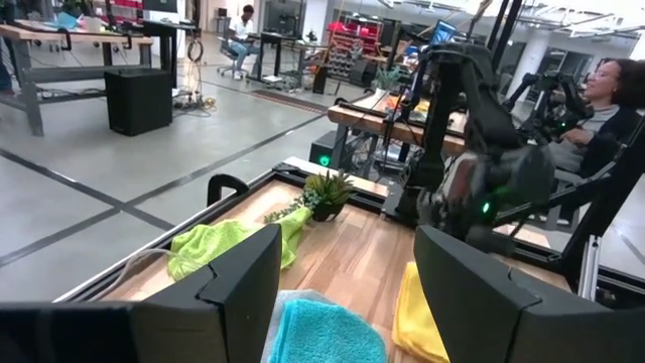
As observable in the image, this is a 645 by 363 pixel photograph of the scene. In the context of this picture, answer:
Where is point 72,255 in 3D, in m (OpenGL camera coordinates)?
(-1.326, -0.375, -1.697)

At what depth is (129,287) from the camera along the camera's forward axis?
0.48 metres

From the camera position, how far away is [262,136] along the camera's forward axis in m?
3.85

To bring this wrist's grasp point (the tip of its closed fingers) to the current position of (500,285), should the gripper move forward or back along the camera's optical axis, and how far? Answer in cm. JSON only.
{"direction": "back", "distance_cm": 4.4}

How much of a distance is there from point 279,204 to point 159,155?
2.57 metres

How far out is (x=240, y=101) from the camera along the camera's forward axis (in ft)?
16.56

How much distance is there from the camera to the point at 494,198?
49.3cm

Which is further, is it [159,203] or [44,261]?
[159,203]

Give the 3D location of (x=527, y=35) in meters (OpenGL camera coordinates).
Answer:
(2.604, 1.903, -4.145)

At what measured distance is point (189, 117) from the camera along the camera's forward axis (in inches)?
158.95

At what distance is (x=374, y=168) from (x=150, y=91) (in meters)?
2.36

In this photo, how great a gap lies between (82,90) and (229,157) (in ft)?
5.72

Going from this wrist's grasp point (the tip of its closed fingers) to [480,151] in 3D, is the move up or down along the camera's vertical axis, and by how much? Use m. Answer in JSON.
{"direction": "up", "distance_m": 0.071}

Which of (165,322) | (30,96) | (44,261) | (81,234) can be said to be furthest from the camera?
(30,96)

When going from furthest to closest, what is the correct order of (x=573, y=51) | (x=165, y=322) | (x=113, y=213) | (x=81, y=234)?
(x=573, y=51)
(x=113, y=213)
(x=81, y=234)
(x=165, y=322)

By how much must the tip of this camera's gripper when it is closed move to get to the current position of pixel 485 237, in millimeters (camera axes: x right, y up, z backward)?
(235, -62, -386)

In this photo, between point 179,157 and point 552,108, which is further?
point 179,157

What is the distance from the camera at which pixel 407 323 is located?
1.671 ft

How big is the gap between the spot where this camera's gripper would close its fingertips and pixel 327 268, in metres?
0.52

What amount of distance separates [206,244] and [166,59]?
3.94 metres

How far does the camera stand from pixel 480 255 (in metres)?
0.08

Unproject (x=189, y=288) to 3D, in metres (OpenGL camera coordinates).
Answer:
(-0.026, -0.020, -0.063)

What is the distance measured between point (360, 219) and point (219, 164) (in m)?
2.44

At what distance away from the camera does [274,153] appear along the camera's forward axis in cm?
343.0

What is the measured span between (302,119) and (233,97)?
124.4 centimetres

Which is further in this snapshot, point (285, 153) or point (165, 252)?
point (285, 153)

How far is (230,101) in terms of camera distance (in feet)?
16.29
